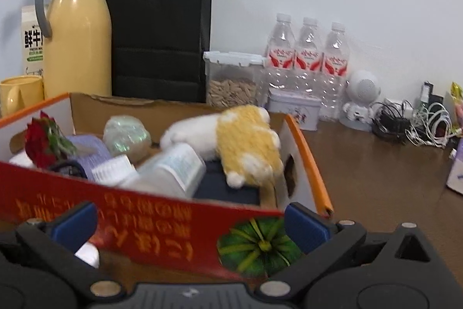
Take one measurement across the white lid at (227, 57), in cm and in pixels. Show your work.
Real size ~ 11.4 cm
Opposite edges: (203, 55), (263, 61)
Apparent size = sqrt((263 - 203)**2 + (61 - 55)**2) = 60 px
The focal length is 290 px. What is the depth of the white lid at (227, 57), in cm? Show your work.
Distance = focal length * real size / apparent size = 290 * 11.4 / 60 = 55.1 cm
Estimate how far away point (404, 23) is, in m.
0.513
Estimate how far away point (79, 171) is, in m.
0.249
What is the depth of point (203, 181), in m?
0.265
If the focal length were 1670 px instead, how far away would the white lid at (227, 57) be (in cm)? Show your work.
Distance = focal length * real size / apparent size = 1670 * 11.4 / 60 = 317.3 cm
